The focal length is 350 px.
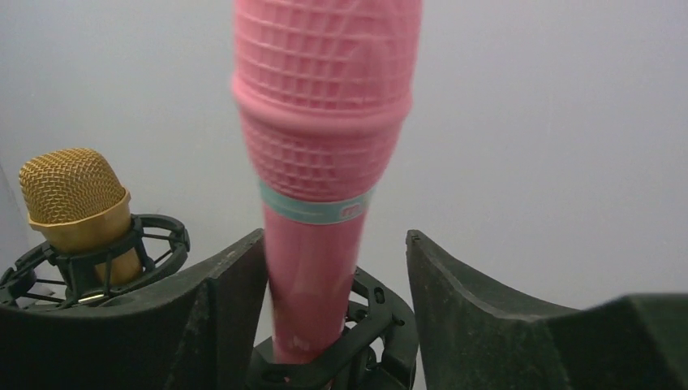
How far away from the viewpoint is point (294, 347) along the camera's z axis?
14.0 centimetres

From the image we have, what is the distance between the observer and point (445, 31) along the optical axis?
21.8 cm

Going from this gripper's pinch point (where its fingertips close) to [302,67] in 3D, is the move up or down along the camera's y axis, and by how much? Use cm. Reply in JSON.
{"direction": "up", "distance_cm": 4.4}

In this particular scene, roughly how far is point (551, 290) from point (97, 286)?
297 millimetres

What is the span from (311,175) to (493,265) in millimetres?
219

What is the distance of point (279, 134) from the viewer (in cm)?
7.9

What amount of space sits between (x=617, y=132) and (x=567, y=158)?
2.9 cm

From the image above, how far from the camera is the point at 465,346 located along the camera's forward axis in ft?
0.236

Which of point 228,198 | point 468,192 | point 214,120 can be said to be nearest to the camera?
point 468,192

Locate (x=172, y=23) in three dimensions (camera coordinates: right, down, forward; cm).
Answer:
(-15.0, -14.3, 29.4)

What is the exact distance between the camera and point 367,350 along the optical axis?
0.516 feet

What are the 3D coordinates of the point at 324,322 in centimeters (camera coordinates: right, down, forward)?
(-1.0, 4.9, 13.4)

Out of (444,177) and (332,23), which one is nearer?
(332,23)

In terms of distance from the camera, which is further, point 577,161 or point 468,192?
point 468,192

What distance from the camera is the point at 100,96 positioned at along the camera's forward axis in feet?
1.178

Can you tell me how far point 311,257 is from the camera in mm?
109

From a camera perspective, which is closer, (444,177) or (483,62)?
(483,62)

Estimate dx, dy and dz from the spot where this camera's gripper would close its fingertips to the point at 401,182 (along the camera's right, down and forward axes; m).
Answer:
(0.044, -0.027, 0.118)

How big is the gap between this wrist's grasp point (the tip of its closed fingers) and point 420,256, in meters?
0.043

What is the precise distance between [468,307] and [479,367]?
11 millimetres

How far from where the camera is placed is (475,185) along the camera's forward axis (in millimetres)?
245

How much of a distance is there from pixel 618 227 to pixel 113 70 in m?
0.441

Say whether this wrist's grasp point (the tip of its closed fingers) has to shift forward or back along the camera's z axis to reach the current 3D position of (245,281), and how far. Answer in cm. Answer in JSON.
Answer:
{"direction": "back", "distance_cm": 3.3}

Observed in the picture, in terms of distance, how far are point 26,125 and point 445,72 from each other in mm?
503

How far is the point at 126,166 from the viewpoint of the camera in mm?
386

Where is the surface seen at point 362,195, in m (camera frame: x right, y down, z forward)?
(0.003, 0.001, 0.098)

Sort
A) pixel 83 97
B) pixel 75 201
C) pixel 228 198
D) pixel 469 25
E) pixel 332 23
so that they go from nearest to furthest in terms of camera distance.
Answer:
pixel 332 23
pixel 75 201
pixel 469 25
pixel 228 198
pixel 83 97
